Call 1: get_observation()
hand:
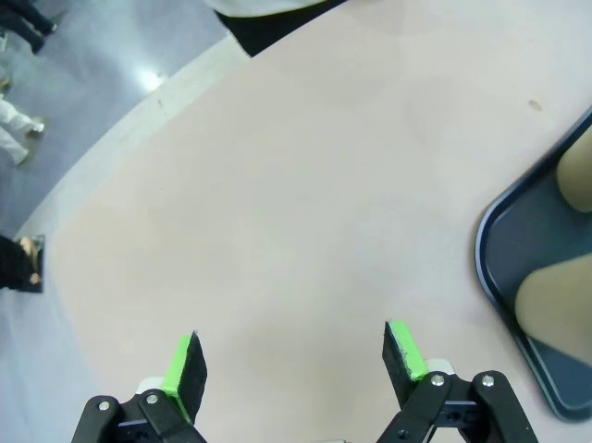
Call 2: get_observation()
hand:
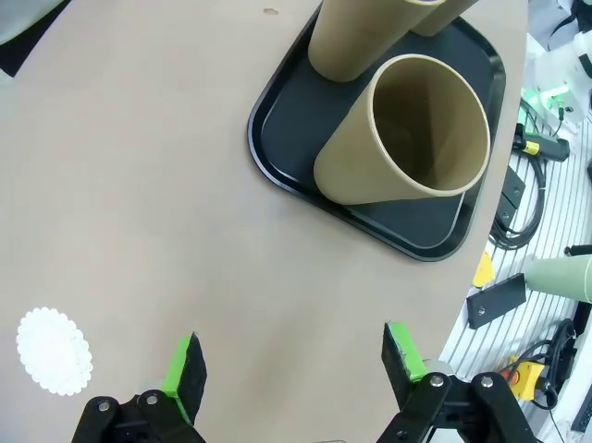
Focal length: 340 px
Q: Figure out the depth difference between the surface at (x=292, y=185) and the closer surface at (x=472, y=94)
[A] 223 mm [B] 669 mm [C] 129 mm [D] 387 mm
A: [C] 129 mm
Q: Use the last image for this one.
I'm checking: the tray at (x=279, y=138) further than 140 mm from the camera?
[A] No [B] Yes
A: [B] Yes
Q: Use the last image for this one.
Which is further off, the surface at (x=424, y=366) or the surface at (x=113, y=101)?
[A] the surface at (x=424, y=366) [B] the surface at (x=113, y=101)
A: [B] the surface at (x=113, y=101)
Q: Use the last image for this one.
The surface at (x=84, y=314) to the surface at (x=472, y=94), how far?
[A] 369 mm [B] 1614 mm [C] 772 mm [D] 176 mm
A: [A] 369 mm
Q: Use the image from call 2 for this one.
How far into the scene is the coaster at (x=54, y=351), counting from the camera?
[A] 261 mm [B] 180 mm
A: [A] 261 mm
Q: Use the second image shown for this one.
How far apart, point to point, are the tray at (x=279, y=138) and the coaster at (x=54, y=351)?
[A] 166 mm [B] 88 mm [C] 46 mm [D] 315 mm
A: [D] 315 mm
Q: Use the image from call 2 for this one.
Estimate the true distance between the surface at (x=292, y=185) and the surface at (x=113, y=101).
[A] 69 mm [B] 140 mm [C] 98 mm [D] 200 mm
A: [D] 200 mm
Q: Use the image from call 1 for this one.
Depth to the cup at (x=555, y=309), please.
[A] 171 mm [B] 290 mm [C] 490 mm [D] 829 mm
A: [A] 171 mm
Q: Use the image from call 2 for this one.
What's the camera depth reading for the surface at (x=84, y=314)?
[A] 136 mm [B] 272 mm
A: [B] 272 mm
